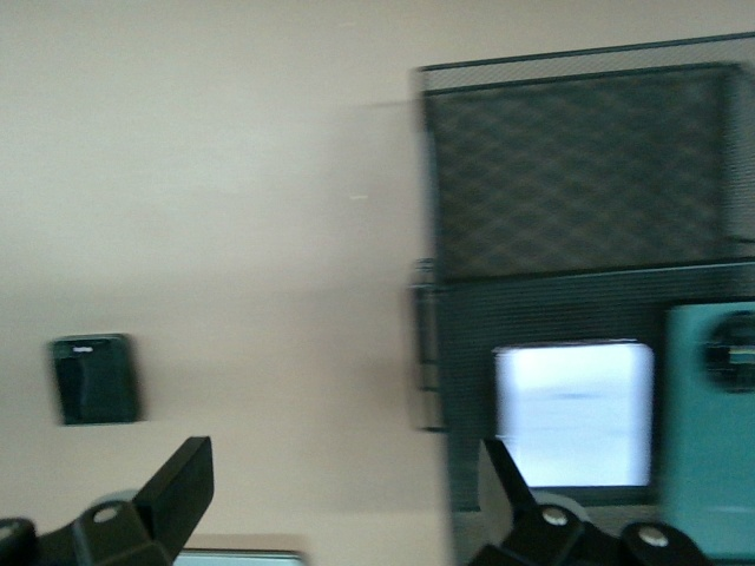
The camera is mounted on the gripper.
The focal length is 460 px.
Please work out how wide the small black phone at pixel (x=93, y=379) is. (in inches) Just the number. 2.9
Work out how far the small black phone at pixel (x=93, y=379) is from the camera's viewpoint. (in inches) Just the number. 16.2
